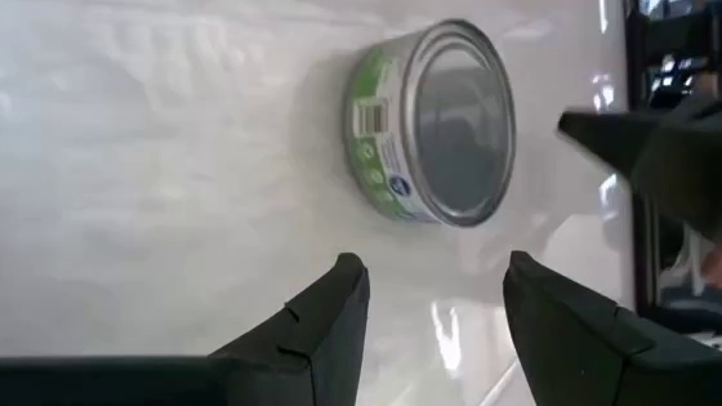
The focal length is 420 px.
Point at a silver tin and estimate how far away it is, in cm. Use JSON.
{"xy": [431, 112], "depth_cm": 15.7}
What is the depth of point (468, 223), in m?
0.175
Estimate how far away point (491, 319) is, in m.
0.271
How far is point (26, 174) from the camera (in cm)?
9.8
